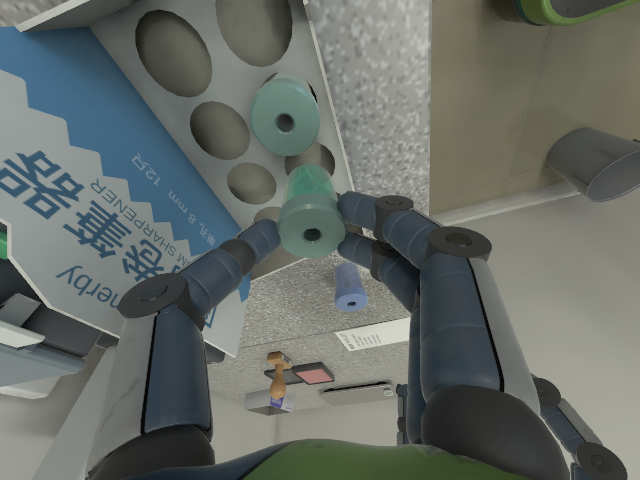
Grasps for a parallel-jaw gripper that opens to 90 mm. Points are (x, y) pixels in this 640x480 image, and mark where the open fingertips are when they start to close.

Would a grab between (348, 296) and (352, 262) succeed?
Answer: Yes

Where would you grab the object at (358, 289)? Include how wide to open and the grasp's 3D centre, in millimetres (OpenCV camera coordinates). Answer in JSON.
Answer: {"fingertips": [[324, 284], [372, 277]], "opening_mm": 58, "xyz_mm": [34, 49, 284]}

